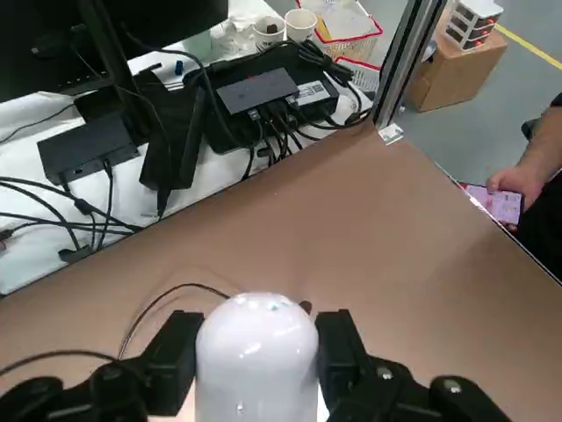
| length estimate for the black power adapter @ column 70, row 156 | 150 mm. |
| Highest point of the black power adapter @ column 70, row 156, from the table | 32 mm. |
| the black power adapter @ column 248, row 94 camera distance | 611 mm. |
